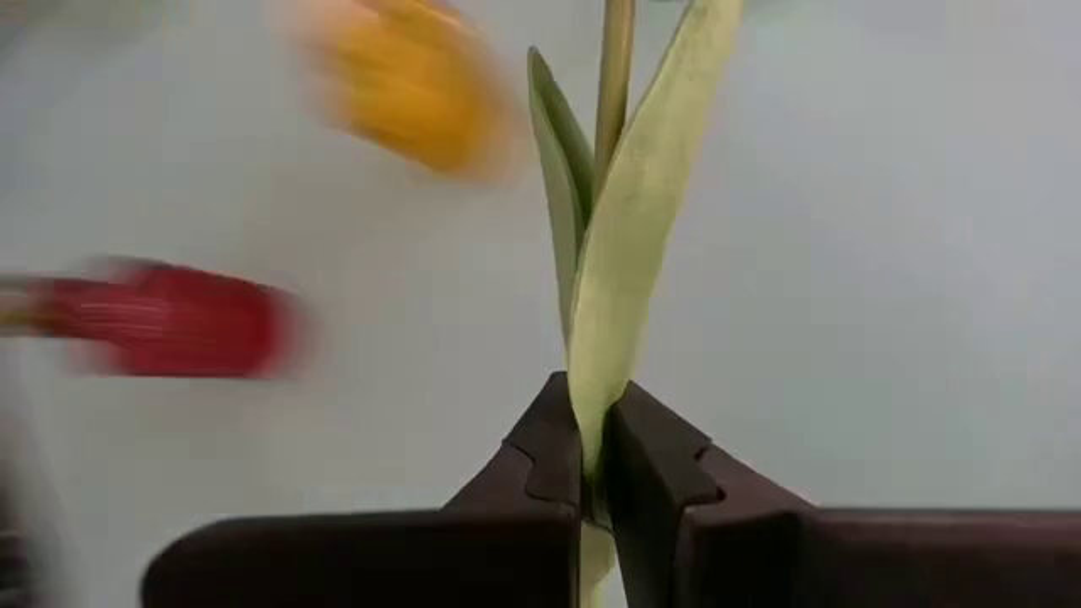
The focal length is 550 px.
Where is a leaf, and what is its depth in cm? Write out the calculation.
Position in the image: (639, 200)
Endpoints: (593, 217), (666, 240)
Size in pixels = √((666 − 593)² + (240 − 217)²) = 77 px
Actual size ≈ 1.3 cm
Depth = focal length × actual size / size in pixels = 550 × 1.3 / 77 = 9.3 cm
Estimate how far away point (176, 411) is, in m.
0.34
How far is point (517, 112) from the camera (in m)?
0.30
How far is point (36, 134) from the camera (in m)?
0.42
